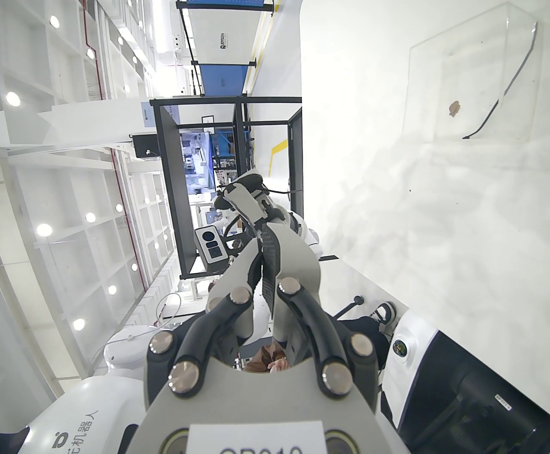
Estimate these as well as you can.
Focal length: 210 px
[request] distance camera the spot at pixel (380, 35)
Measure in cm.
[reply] roughly 26.8 cm
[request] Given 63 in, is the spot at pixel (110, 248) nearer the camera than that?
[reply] no
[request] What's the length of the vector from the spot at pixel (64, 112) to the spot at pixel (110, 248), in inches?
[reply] roughly 96.8 in
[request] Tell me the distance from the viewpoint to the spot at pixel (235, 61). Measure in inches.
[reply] roughly 125.1 in
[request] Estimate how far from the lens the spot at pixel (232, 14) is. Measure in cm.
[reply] roughly 230.4 cm
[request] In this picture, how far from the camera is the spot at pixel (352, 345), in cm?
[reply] roughly 6.9 cm
